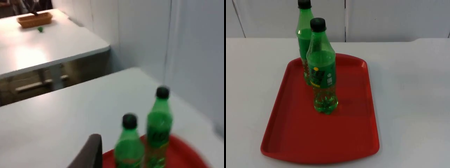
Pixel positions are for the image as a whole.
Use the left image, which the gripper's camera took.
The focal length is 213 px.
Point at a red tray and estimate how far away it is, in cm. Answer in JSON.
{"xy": [185, 154], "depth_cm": 61.6}
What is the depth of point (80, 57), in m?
1.308
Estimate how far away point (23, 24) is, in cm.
179.6
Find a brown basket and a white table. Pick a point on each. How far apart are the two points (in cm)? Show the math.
Brown basket: at (34, 19), depth ≈ 180.3 cm
White table: at (70, 116), depth ≈ 80.1 cm
Offset in the image plane ≈ 84.5 cm
Depth offset = 180.3 - 80.1 = 100.2 cm
Distance = √(offset in the image plane² + depth offset²) = √(84.5² + 100.2²) = 131.1 cm
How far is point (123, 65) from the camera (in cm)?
125.9
